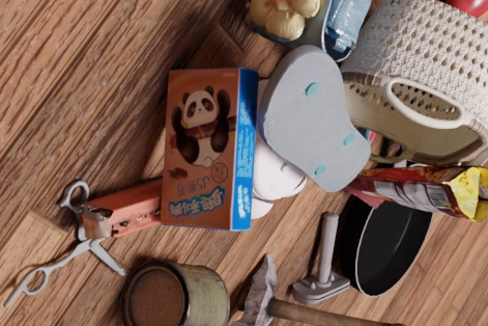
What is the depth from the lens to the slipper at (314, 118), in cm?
96.8
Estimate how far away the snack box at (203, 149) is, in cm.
90.2
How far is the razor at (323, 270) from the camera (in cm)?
127.3
